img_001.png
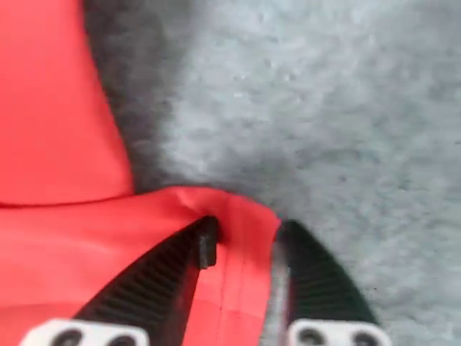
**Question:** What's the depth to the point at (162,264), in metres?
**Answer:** 0.102

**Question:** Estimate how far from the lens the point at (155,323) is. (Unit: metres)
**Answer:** 0.080

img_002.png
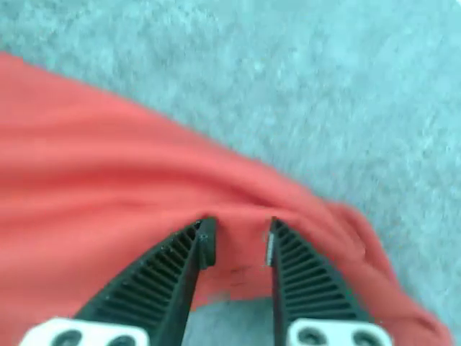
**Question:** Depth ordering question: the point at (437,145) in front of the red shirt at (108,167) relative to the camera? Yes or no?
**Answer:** no

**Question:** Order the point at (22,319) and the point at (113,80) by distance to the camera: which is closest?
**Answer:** point at (22,319)

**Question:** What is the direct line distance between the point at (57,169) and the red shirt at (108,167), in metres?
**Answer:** 0.021

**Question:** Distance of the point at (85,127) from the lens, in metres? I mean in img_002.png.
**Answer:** 0.147

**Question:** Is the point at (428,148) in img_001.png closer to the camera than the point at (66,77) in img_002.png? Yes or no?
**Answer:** yes

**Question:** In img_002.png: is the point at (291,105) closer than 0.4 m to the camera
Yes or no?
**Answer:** yes

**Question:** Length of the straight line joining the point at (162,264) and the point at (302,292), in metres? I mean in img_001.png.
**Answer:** 0.043

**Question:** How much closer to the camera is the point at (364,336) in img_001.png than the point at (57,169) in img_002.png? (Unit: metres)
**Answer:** 0.068

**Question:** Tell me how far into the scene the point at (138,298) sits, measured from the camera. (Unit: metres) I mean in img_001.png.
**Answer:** 0.087

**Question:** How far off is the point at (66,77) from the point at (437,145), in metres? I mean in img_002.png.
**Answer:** 0.223

